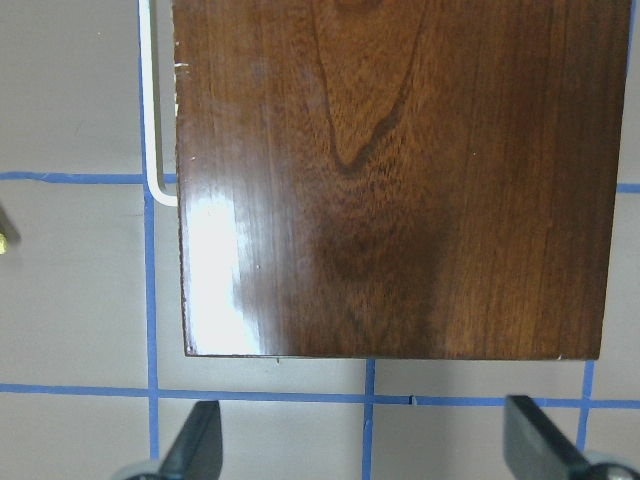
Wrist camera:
delta to the small white handle (gripper frame): Left by 13.5 centimeters, up by 19.3 centimeters, forward by 17.8 centimeters
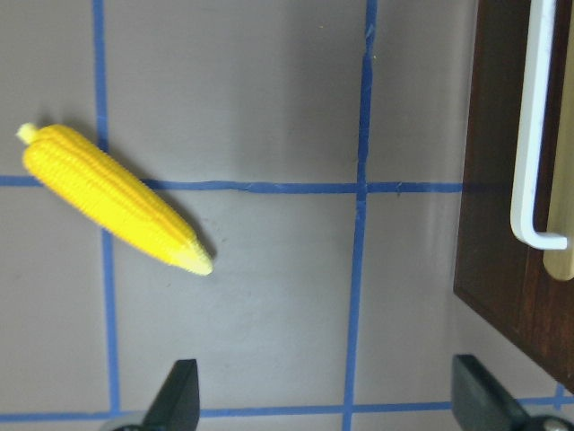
delta to the corn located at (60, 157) (gripper frame): Left by 20.4 centimeters, up by 8.5 centimeters, forward by 19.3 centimeters
